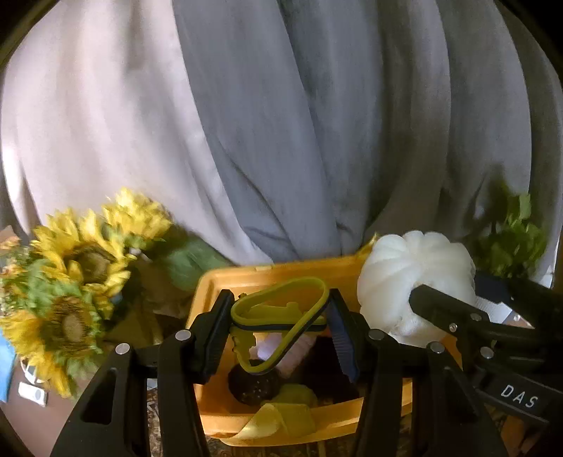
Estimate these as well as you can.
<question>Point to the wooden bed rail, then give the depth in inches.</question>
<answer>I don't see the wooden bed rail anywhere in the frame.</answer>
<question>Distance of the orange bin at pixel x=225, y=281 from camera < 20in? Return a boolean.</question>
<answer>True</answer>
